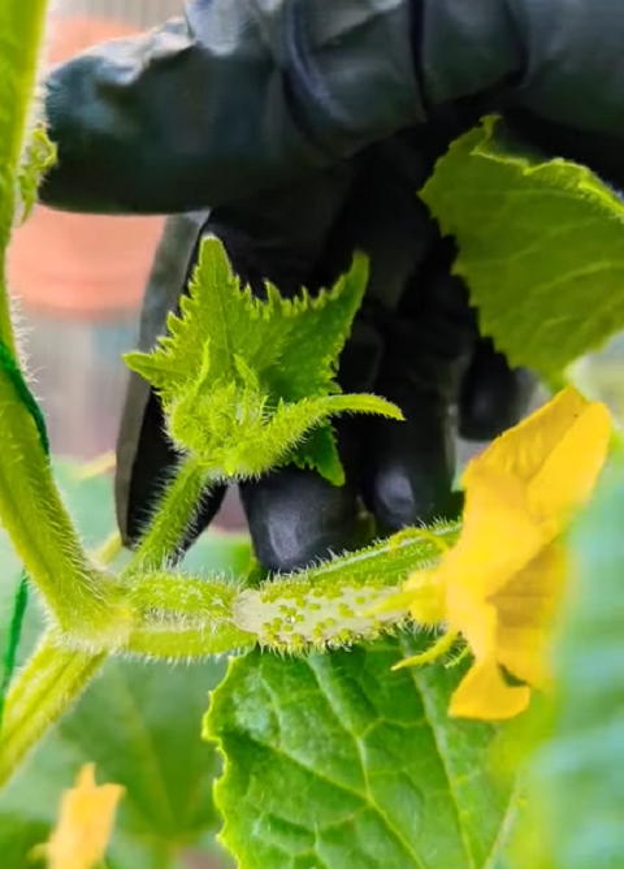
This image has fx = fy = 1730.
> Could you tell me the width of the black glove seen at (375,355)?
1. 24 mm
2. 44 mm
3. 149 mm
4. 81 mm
4
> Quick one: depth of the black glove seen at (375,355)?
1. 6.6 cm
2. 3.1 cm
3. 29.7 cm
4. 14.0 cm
3
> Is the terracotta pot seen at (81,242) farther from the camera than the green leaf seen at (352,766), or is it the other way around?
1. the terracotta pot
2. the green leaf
1
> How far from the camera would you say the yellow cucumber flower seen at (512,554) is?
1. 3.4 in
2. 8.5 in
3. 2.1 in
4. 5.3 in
2
